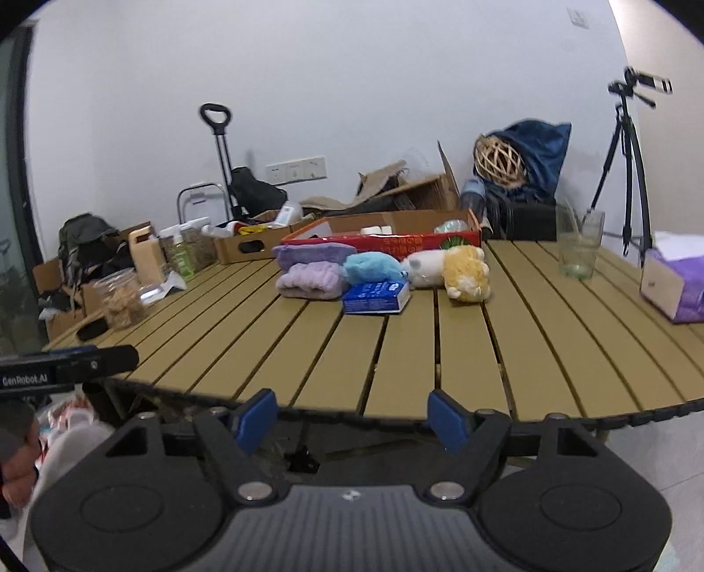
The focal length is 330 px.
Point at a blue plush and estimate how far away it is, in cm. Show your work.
Position in the image: (372, 266)
Opposite edges: (341, 269), (402, 268)
Size in pixels = sqrt((402 - 341)**2 + (269 - 268)**2) = 61 px
Real size ~ 8.2 cm
Distance from the camera = focal length * real size / size in pixels = 330 * 8.2 / 61 = 44.4 cm
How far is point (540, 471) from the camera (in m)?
0.056
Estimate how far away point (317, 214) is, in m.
0.877
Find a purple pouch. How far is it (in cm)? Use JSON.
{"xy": [313, 254], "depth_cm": 47.9}
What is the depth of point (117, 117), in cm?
117.8
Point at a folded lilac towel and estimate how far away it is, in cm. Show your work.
Position in the image: (313, 280)
Opposite edges: (311, 262), (311, 299)
Size in pixels = 299 - 262 = 37 px
Real size ~ 5.4 cm
Distance from the camera = focal length * real size / size in pixels = 330 * 5.4 / 37 = 48.2 cm
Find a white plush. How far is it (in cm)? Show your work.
Position in the image: (425, 266)
Opposite edges: (424, 250), (427, 287)
Size in pixels = sqrt((427 - 424)**2 + (287 - 250)**2) = 37 px
Real size ~ 5.1 cm
Distance from the camera = focal length * real size / size in pixels = 330 * 5.1 / 37 = 45.5 cm
